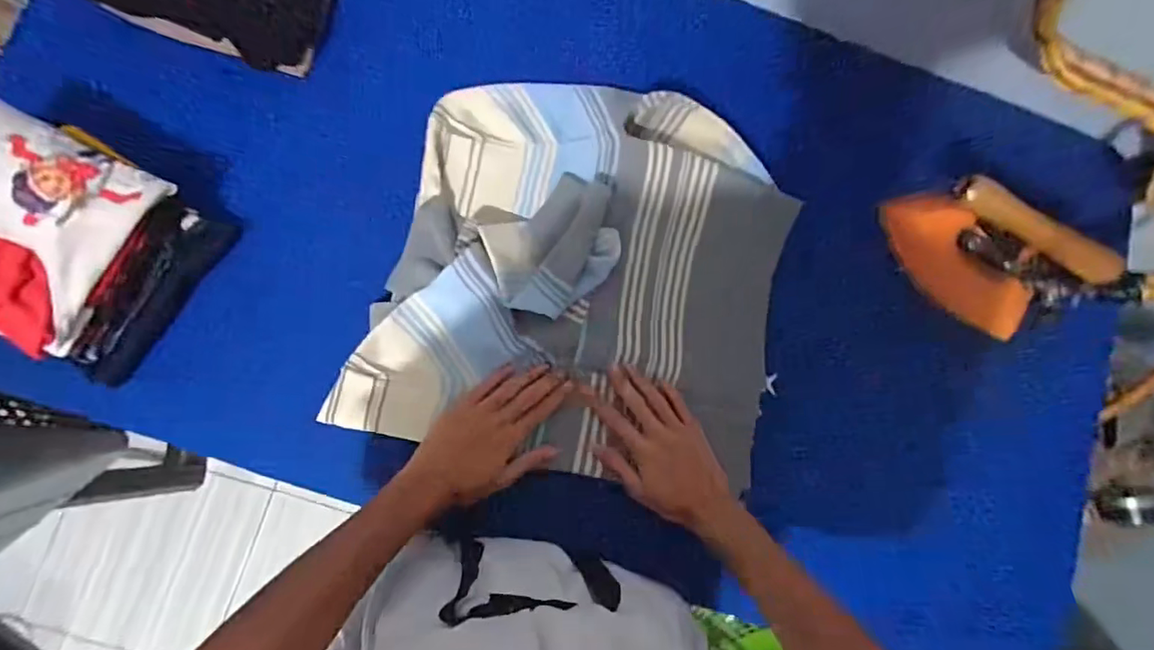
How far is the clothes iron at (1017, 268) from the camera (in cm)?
59.2
